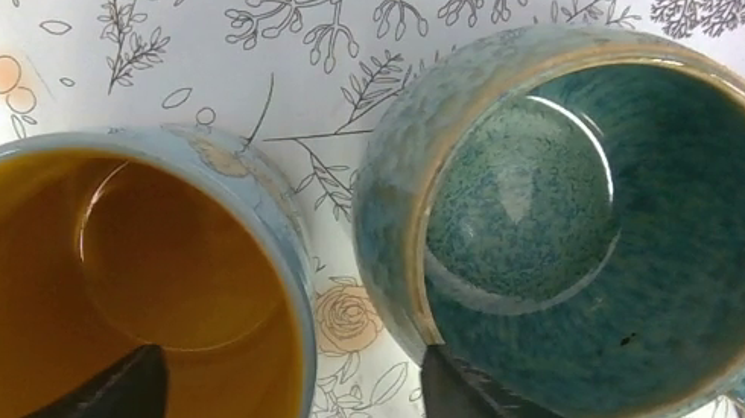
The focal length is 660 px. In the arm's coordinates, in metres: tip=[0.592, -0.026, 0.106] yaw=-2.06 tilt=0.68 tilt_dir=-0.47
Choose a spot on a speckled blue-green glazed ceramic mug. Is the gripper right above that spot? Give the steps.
Speckled blue-green glazed ceramic mug: at (583, 202)
Spot straight below the gripper: (300, 283)
Offset right in the image ≈ 0.095 m
Offset up in the image ≈ 0.029 m
Image right, in the arm's axes = (cos(yaw), sin(yaw)) = (cos(-2.06), sin(-2.06)) = (-0.470, -0.883)
Image up, in the arm's axes = (-sin(yaw), cos(yaw)) = (0.883, -0.470)
Move = offset right · image right + offset up · image up = 0.095 · (-0.470, -0.883) + 0.029 · (0.883, -0.470) = (-0.019, -0.098) m
Goal = tip + move = (0.592, -0.026) + (-0.019, -0.098) = (0.573, -0.124) m
Distance to move = √((-0.019)² + (-0.098)²) = 0.100 m
Lined up (within 0.02 m)? 0.100 ≥ 0.02, so no
